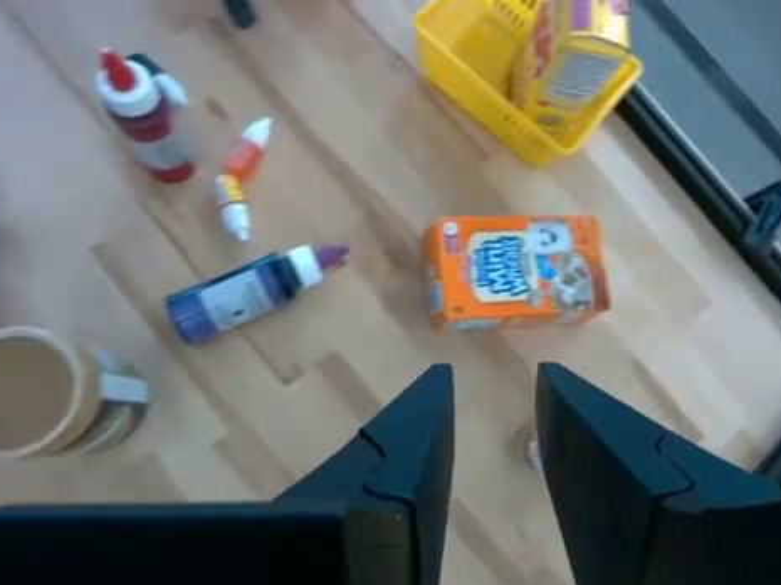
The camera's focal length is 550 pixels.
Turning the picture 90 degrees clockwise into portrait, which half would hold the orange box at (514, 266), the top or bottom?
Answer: bottom
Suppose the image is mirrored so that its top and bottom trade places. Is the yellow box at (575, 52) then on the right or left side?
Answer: right
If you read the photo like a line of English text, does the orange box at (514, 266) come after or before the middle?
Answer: after
